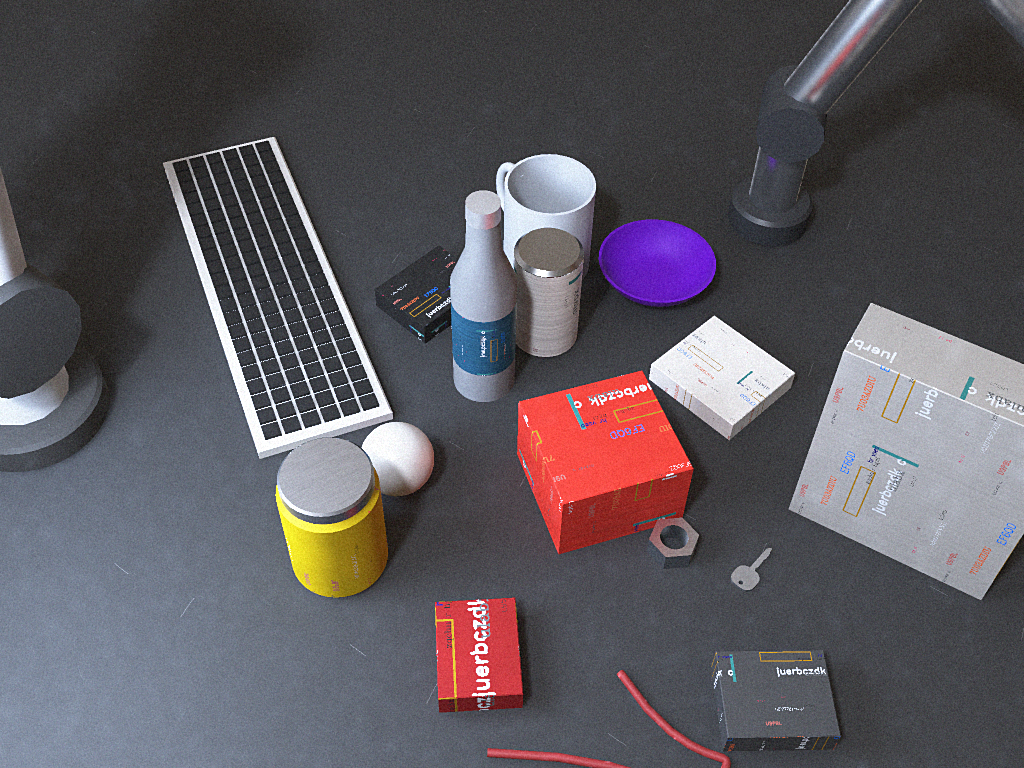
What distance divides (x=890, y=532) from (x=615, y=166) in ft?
1.824

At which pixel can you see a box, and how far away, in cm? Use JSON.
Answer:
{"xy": [721, 377], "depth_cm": 115.7}

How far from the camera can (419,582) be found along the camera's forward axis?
1038 mm

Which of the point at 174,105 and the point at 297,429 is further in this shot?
the point at 174,105

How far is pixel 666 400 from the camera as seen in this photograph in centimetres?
116.9

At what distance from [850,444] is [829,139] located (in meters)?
0.561

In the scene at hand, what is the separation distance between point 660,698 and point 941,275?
58.9 centimetres

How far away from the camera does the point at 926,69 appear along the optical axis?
1.513 metres

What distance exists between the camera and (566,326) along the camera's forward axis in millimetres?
1170

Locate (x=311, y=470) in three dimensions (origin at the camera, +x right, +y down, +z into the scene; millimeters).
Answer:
(-159, 69, 955)

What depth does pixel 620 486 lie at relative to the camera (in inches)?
39.65

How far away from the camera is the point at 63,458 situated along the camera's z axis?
3.636 ft

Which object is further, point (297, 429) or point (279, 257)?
point (279, 257)

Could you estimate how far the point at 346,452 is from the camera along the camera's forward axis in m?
0.967

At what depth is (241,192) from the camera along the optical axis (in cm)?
132.5

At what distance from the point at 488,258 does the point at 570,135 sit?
0.438 metres

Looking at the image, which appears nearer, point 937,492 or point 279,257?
point 937,492

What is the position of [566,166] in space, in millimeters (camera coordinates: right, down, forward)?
(56, -223, 1235)
